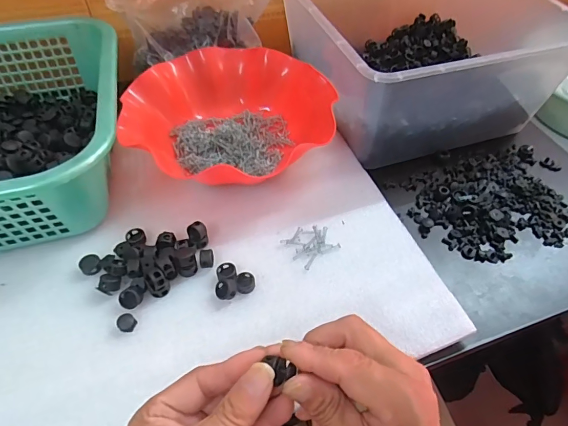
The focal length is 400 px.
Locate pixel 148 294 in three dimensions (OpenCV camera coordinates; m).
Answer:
(-0.115, 0.069, 0.351)

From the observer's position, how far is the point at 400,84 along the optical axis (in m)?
0.353

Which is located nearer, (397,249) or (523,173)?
(397,249)

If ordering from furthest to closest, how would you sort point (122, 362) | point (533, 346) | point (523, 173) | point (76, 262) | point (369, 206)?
point (533, 346) > point (523, 173) > point (369, 206) > point (76, 262) > point (122, 362)

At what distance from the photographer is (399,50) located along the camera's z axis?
1.958 ft

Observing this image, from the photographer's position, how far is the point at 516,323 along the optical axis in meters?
0.343

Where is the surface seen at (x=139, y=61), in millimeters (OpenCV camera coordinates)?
(-181, -192, 504)

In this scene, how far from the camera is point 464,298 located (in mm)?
358

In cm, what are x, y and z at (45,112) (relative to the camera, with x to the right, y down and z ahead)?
(-28.9, -12.4, 49.9)

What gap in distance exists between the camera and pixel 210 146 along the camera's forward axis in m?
0.457

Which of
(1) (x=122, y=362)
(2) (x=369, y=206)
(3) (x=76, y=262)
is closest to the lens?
(1) (x=122, y=362)

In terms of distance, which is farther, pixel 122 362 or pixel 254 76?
pixel 254 76

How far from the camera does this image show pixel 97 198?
1.277ft

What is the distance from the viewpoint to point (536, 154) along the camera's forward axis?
471mm

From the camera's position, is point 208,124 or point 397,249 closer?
point 397,249

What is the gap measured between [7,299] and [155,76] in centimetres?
27.4

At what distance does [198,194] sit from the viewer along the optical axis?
425 mm

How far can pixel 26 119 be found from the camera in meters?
0.483

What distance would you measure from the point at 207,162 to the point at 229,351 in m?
0.204

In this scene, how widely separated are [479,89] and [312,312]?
294 mm

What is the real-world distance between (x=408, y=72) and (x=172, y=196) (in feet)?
0.869

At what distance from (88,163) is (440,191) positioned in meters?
0.346

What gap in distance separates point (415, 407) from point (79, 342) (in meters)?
0.258
